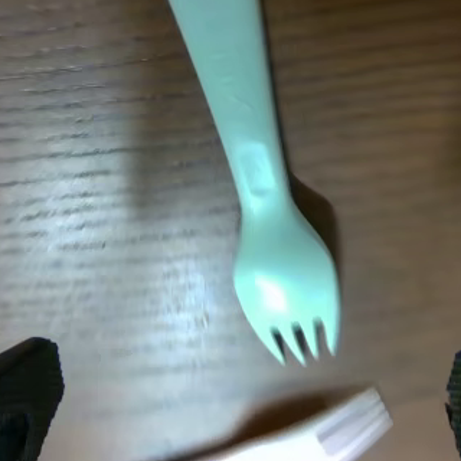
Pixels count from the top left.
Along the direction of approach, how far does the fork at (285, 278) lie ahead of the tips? 2.8 centimeters in the pointing direction.
